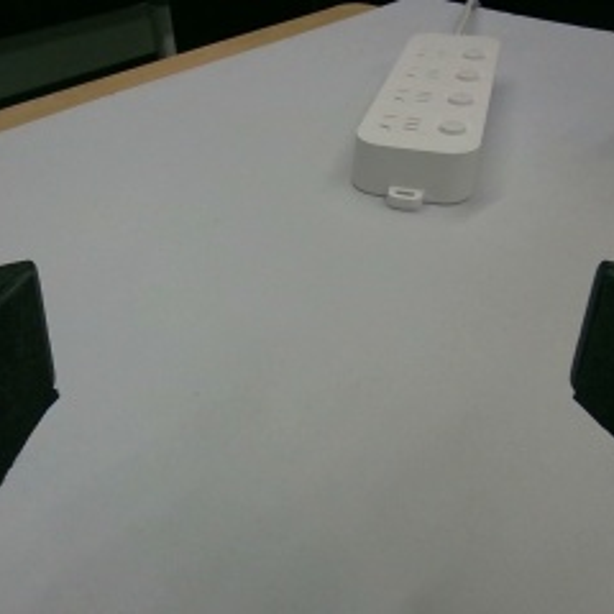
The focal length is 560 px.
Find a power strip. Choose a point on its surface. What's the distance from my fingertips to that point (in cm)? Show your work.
Where the fingertips would meet: at (321, 317), depth ≈ 11.2 cm
Power strip: at (420, 131), depth ≈ 31.0 cm
Ahead = object depth − fingertip depth = 31.0 − 11.2 = 19.8 cm
Right of the fingertips ≈ 7.4 cm
Down from the fingertips ≈ -10.0 cm
Distance = √(ahead² + right² + down²) = √(19.8² + 7.4² + (-10.0)²) = 23.4 cm
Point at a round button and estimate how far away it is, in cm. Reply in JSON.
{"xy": [454, 129], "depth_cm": 30.8}
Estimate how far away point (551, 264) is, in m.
0.265
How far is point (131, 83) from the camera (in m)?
0.493
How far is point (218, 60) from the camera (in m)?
0.529
